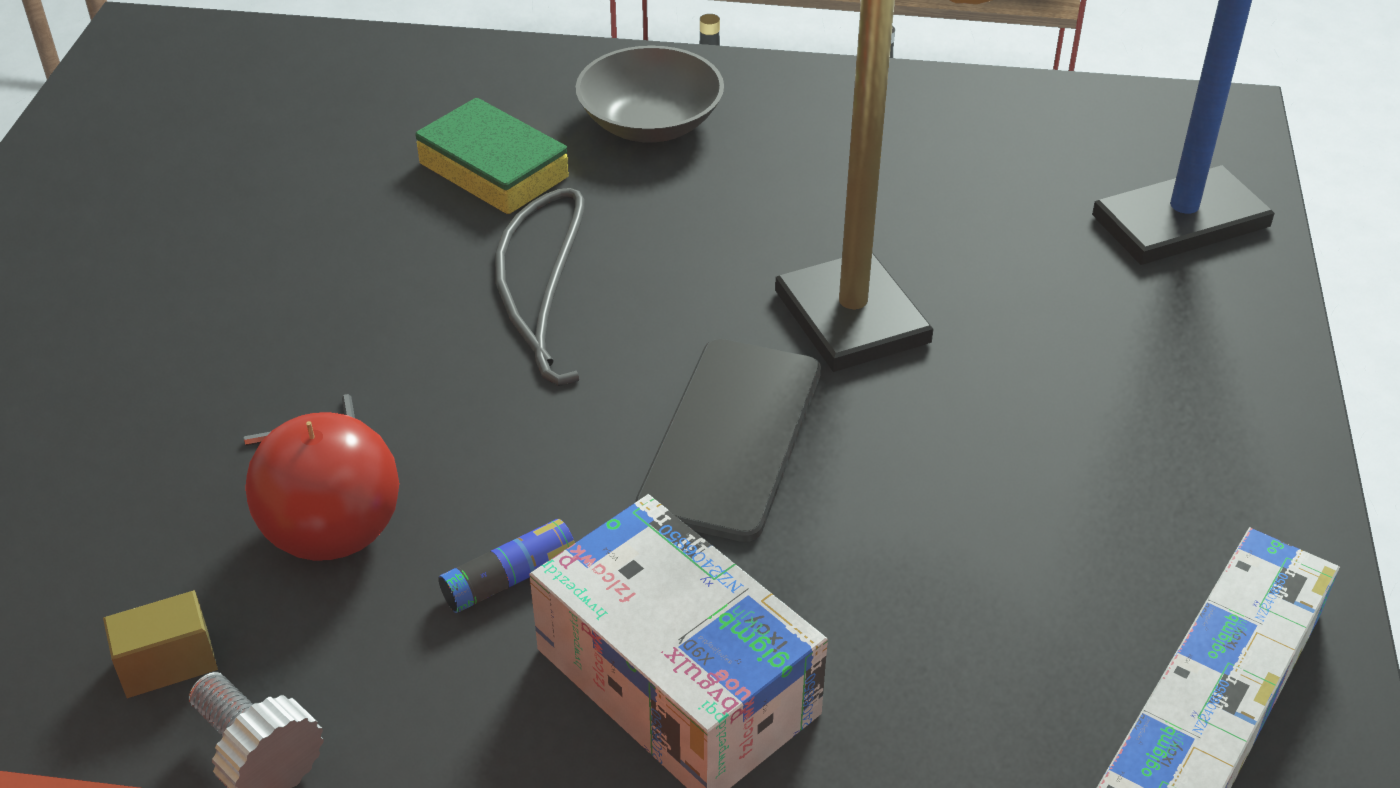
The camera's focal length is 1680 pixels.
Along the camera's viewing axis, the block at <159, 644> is 80.7 cm out.
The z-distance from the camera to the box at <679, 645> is 77.1 cm.
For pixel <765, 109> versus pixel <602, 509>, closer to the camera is pixel <602, 509>.
